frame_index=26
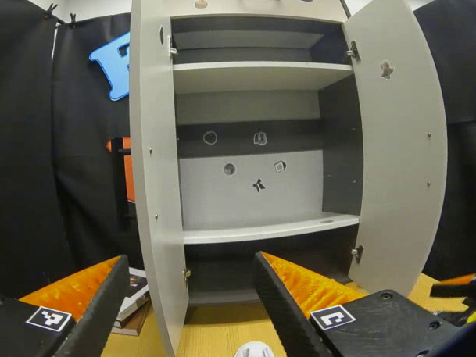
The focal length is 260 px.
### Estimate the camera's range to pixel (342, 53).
54.9cm

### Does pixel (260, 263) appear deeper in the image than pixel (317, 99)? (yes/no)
No

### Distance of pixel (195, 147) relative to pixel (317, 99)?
45.3cm

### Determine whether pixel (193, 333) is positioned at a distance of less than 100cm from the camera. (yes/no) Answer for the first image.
Yes

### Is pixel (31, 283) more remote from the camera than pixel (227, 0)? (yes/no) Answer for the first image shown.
Yes

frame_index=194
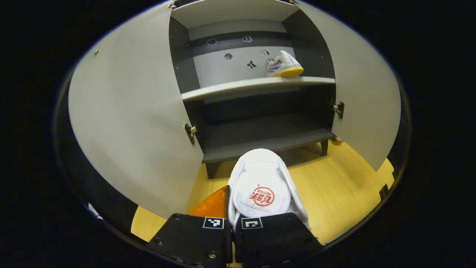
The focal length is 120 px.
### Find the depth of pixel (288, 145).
30.7cm

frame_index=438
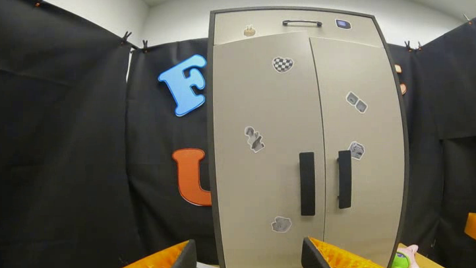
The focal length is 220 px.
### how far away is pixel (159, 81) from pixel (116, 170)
58.3cm

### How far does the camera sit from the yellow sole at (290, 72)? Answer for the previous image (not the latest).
20.7cm

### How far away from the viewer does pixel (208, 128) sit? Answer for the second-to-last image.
50.2cm

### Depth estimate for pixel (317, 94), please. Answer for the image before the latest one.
34.0cm

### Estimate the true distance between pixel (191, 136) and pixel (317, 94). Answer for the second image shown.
45.2cm

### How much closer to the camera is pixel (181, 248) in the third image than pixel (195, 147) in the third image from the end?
61.9cm

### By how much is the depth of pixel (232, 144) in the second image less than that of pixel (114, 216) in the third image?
44.2cm

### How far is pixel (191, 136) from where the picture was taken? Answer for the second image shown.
29.3cm

